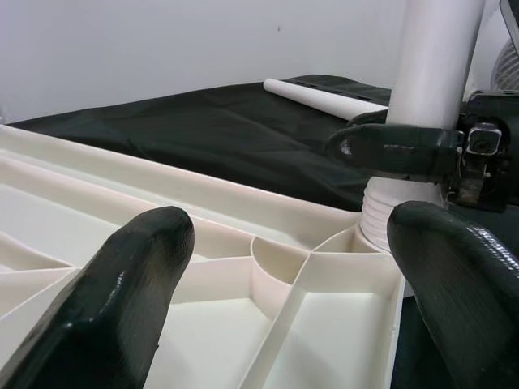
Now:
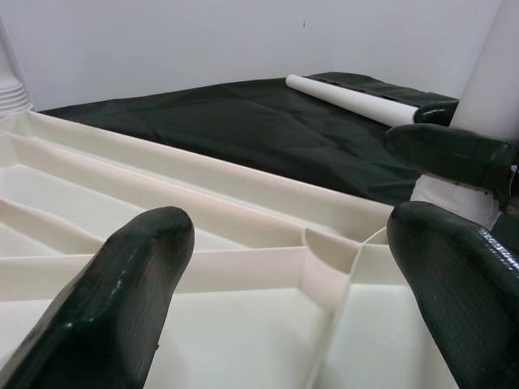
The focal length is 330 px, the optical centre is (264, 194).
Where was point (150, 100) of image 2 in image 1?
[124, 109]
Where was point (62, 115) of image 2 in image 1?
[32, 127]
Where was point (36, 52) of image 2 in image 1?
[2, 64]
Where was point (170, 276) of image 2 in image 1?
on the gripper
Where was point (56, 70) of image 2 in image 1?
[25, 81]
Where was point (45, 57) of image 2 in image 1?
[13, 69]
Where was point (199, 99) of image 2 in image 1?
[175, 106]
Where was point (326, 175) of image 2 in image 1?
[298, 180]
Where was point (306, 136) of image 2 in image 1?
[281, 141]
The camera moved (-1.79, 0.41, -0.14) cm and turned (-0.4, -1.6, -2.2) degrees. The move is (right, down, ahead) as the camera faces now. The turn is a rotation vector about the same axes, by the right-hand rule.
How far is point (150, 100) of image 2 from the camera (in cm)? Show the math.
In image 1: (124, 109)
Lens distortion: small
Corrected for the turn = (124, 109) rotated by (0.4, 1.6, 2.2) degrees = (138, 102)
Disparity in x = 138 - 150 = -12 px
Pixels from centre = 138 - 264 = -126 px
Depth = (focal length × move right - pixels from centre × move ahead) / disparity = (330 × (-1.79) - (-126) × (-0.14)) / (-12) = (-590.7 - 17.64) / (-12) = -608.34 / (-12) = 50.7 cm
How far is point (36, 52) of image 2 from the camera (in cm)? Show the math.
In image 1: (2, 64)
Lens distortion: small
Corrected for the turn = (2, 64) rotated by (0.4, 1.6, 2.2) degrees = (21, 54)
Disparity in x = 21 - 36 = -15 px
Pixels from centre = 21 - 264 = -243 px
Depth = (focal length × move right - pixels from centre × move ahead) / disparity = (330 × (-1.79) - (-243) × (-0.14)) / (-15) = (-590.7 - 34.02) / (-15) = -624.72 / (-15) = 41.6 cm
